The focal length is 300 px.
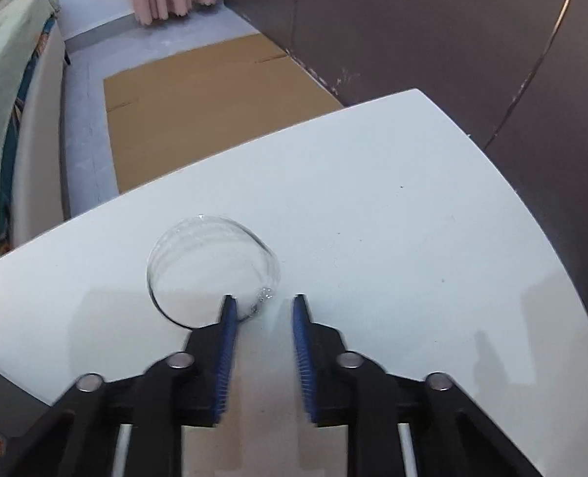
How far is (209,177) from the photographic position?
16.1cm

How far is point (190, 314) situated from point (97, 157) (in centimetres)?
81.3

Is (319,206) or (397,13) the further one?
(397,13)

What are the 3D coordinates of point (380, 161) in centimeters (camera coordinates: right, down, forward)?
(5.4, -4.7, 17.6)

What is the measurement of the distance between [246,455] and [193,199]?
129mm

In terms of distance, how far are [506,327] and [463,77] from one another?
1.788 feet

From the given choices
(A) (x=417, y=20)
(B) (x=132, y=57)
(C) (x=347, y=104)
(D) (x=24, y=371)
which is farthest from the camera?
(B) (x=132, y=57)

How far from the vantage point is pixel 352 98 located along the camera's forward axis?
0.814m

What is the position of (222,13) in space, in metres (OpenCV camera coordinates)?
(-0.324, -1.123, 1.159)

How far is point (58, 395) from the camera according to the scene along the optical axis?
0.097 m

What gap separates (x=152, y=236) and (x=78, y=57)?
1.512m

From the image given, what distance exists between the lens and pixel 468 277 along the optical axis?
0.484 feet

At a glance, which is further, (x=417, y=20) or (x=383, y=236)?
(x=417, y=20)

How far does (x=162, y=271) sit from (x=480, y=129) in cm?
62.2

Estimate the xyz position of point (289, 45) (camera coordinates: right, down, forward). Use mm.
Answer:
(1, -709, 946)

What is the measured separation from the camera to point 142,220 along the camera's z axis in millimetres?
145

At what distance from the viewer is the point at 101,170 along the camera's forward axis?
684 mm

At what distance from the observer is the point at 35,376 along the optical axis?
3.86 inches

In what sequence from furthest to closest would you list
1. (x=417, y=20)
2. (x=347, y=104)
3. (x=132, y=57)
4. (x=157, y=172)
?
(x=132, y=57) → (x=347, y=104) → (x=157, y=172) → (x=417, y=20)

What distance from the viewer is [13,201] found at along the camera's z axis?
0.316 m

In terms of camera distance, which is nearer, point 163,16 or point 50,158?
point 50,158

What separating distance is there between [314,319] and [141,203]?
0.110 metres

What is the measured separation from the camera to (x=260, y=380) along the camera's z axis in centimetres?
11.8
